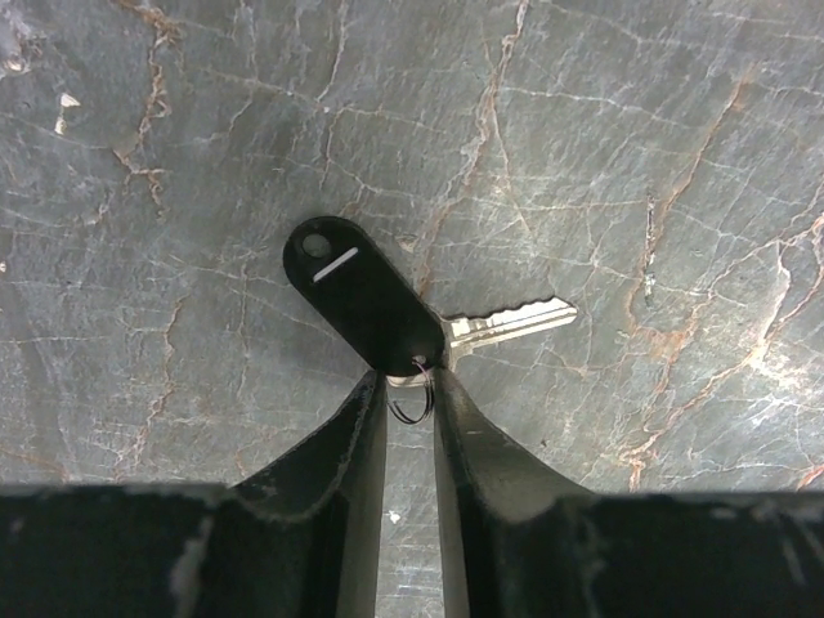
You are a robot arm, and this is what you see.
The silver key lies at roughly 6 inches from the camera.
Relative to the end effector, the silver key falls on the right.
